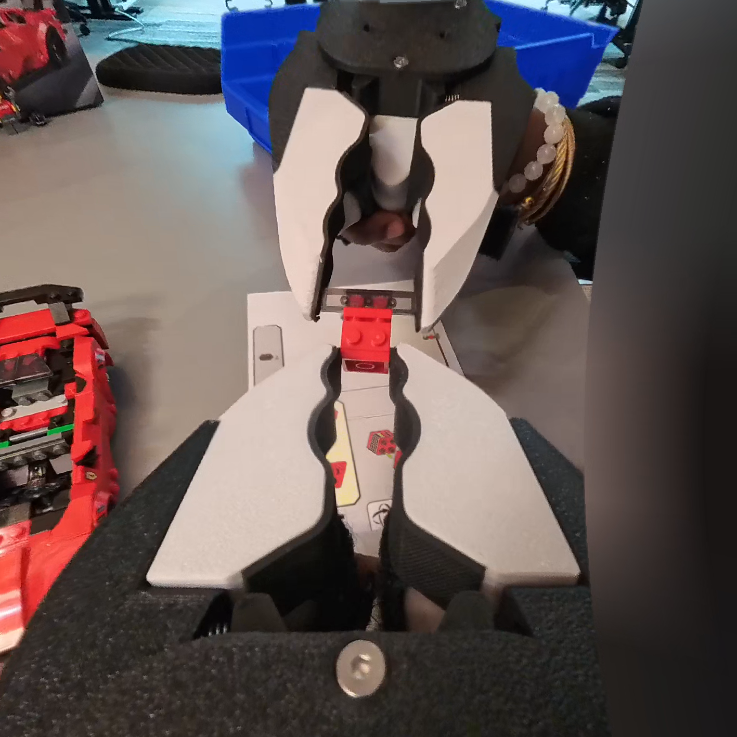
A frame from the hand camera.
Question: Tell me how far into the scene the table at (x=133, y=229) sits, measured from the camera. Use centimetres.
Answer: about 33.5 centimeters

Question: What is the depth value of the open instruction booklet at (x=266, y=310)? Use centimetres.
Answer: about 28.0 centimeters

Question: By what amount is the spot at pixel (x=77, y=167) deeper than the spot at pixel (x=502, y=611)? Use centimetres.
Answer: about 33.5 centimeters

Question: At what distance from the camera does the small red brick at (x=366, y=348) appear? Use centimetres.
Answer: about 13.2 centimeters

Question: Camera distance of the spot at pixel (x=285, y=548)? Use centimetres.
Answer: about 6.7 centimeters

